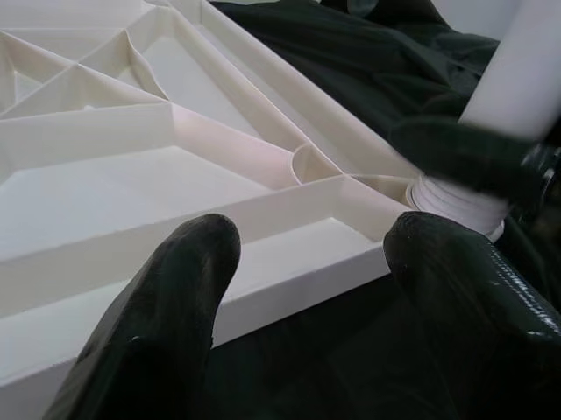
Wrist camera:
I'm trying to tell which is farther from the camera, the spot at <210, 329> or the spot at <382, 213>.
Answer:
the spot at <382, 213>
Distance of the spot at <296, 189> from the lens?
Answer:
11.4 cm
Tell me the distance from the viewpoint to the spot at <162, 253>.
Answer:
7.1 cm
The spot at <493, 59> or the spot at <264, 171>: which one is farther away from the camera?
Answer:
the spot at <264, 171>
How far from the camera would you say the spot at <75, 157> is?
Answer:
13.1 cm
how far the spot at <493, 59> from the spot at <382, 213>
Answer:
5.3 cm
